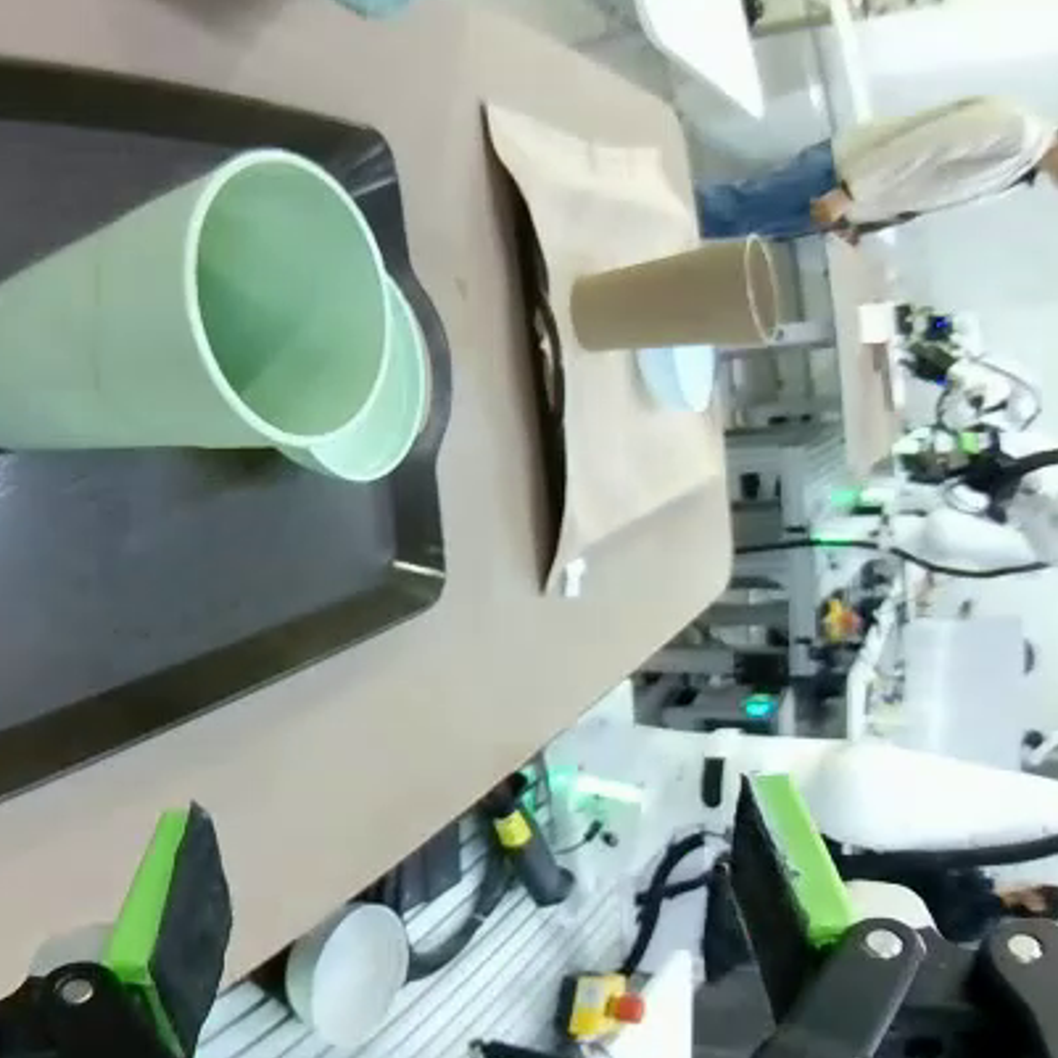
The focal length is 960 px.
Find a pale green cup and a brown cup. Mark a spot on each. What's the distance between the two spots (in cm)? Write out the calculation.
Pale green cup: pixel (270, 349), depth ~ 32.8 cm
Brown cup: pixel (711, 291), depth ~ 69.9 cm
Offset in the image plane ~ 29.7 cm
Depth offset = 69.9 - 32.8 = 37.1 cm
Distance = sqrt(offset in the image plane**2 + depth offset**2) = sqrt(29.7**2 + 37.1**2) = 47.5 cm
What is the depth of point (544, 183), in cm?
72.8
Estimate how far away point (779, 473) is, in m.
2.465
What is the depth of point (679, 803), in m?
1.015
